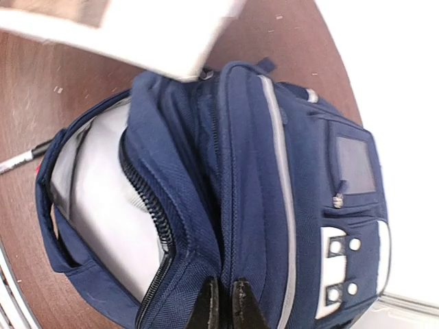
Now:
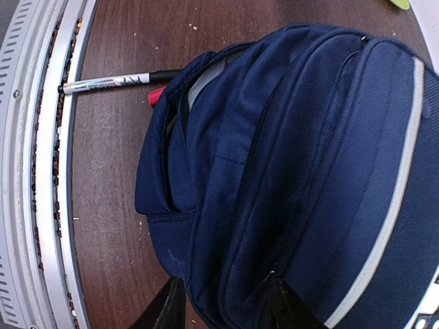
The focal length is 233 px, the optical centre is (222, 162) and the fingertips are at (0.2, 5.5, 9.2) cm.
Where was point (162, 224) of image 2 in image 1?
[74, 276]
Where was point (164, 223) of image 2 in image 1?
[75, 275]
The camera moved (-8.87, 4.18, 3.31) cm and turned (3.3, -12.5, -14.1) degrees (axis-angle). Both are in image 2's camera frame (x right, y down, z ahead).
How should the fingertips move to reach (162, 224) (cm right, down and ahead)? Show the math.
Same point in image 1: (74, 276)
Lens distortion: too large to triangulate
Estimated depth ≈ 17.3 cm
Right of the camera ≈ -4.7 cm
Down from the camera ≈ 4.8 cm
Offset = (right, down, depth) - fingertips = (-4.7, 4.8, 17.3) - (0.2, 5.5, 9.2) = (-4.9, -0.7, 8.1) cm
Between the fingers? no
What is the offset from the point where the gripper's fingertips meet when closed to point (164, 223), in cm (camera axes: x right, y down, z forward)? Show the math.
Same point in image 1: (75, 275)
Lens distortion: too large to triangulate
Estimated depth ≈ 17.1 cm
Right of the camera ≈ -4.5 cm
Down from the camera ≈ 4.7 cm
Offset = (right, down, depth) - fingertips = (-4.5, 4.7, 17.1) - (0.2, 5.5, 9.2) = (-4.7, -0.8, 7.9) cm
Between the fingers? no
